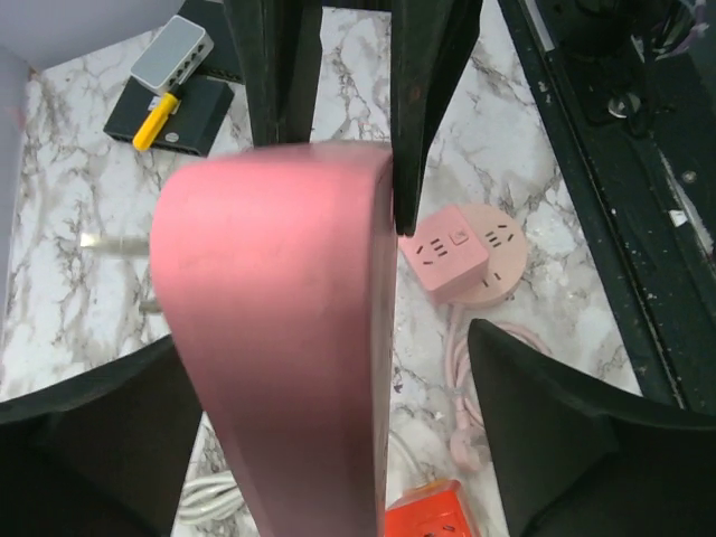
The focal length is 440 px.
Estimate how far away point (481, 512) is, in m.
0.380
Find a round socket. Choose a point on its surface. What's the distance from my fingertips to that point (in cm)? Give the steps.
Where the fingertips would meet: pixel (341, 329), depth ≈ 14.9 cm
Round socket: pixel (500, 234), depth ≈ 41.8 cm
Ahead = object depth − fingertip depth = 41.8 − 14.9 = 26.9 cm
Right of the fingertips ≈ 13.9 cm
Down from the fingertips ≈ -5.7 cm
Distance = √(ahead² + right² + down²) = √(26.9² + 13.9² + (-5.7)²) = 30.8 cm
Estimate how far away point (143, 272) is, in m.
0.539
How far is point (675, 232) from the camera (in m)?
0.410
